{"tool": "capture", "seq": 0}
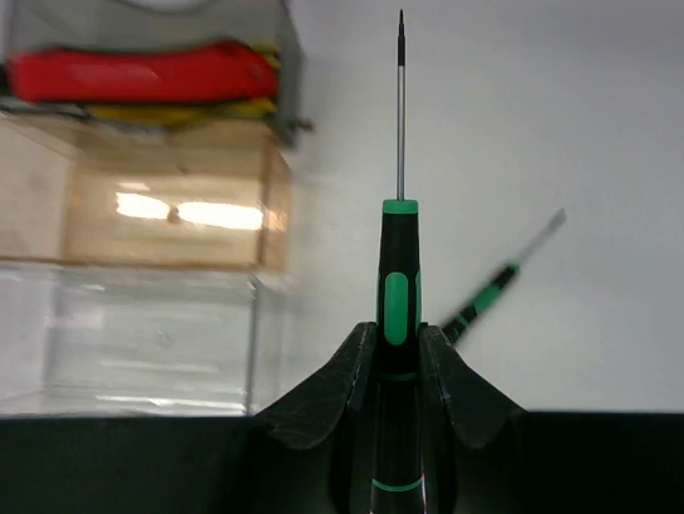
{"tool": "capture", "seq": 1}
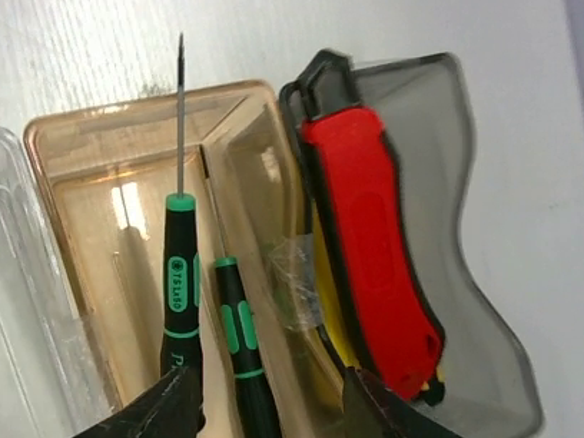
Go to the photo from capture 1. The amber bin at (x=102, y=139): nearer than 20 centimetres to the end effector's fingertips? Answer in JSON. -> {"result": true}
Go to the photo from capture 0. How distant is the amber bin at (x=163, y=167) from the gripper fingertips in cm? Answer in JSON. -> {"result_cm": 25.9}
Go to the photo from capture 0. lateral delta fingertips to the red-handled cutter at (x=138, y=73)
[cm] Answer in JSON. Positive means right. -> {"right_cm": -15.3}
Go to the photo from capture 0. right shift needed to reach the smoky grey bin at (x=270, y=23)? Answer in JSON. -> {"result": false}
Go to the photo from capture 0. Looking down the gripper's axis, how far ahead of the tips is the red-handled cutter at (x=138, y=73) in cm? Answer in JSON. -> {"result_cm": 19.0}
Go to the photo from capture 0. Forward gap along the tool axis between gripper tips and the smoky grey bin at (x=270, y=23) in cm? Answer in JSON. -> {"result_cm": 22.0}
